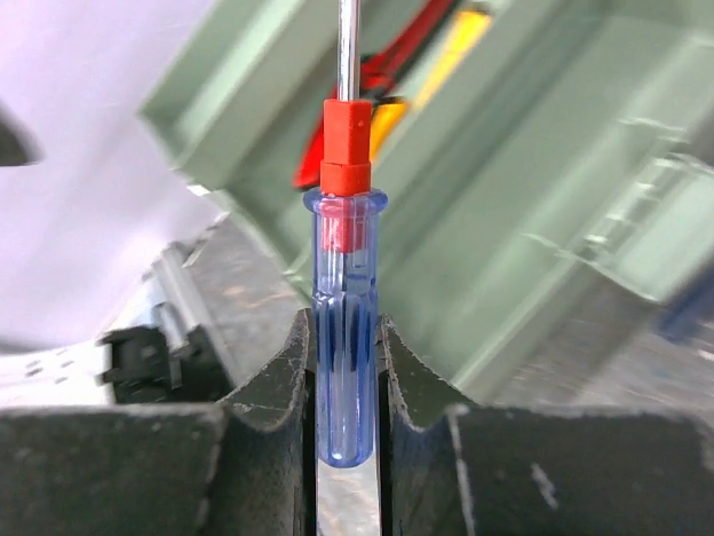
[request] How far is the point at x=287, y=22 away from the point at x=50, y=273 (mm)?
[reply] I get 605 mm.
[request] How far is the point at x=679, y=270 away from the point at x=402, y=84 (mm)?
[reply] I get 272 mm.
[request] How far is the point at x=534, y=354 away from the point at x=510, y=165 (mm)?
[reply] I get 193 mm.
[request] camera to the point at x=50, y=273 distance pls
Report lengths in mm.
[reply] That's 720 mm.
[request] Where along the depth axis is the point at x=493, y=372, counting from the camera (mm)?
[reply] Looks like 331 mm.
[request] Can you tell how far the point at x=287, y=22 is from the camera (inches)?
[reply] 14.3 in, roughly.
